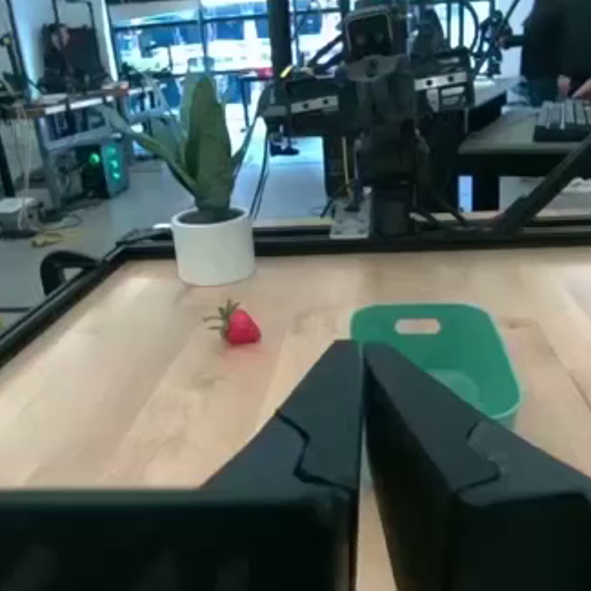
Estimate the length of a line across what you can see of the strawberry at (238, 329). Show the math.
True size ≈ 4.4 cm
Endpoints: (218, 309), (252, 343)
Size in pixels = sqrt((252 - 218)^2 + (343 - 309)^2) = 48 px
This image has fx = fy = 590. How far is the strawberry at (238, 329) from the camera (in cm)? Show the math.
Distance = focal length * true size / size in pixels = 590 * 4.4 / 48 = 54.1 cm
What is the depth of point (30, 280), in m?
3.342
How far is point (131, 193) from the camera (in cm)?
490.5
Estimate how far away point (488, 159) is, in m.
1.075
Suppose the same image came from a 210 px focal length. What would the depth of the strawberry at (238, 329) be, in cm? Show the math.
Distance = focal length * true size / size in pixels = 210 * 4.4 / 48 = 19.3 cm
